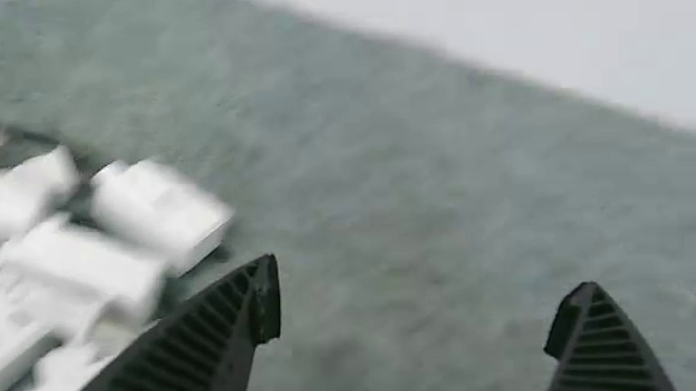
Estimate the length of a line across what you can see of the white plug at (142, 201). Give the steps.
Real size: about 5.5 cm
Opposite edges: (98, 172), (214, 248)
Apparent size = sqrt((214 - 98)^2 + (248 - 172)^2) = 139 px
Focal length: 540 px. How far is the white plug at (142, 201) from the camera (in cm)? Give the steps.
Distance from the camera = focal length * real size / apparent size = 540 * 5.5 / 139 = 21.4 cm
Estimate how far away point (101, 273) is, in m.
0.18
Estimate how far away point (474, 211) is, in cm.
29.5
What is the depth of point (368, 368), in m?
0.21
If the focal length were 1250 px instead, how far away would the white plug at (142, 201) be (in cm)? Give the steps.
Distance from the camera = focal length * real size / apparent size = 1250 * 5.5 / 139 = 49.5 cm
